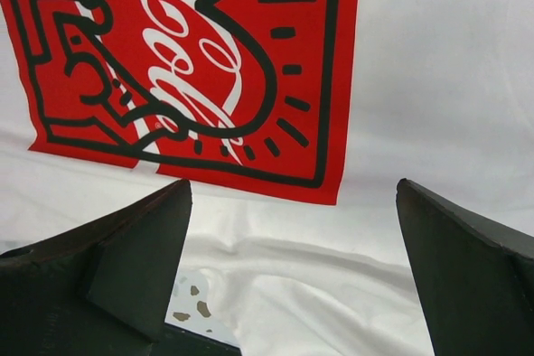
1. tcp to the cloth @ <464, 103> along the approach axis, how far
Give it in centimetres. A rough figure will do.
about 6 cm
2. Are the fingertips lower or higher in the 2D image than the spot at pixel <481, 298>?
higher
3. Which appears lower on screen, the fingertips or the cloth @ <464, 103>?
the fingertips
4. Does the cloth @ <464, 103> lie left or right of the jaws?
right
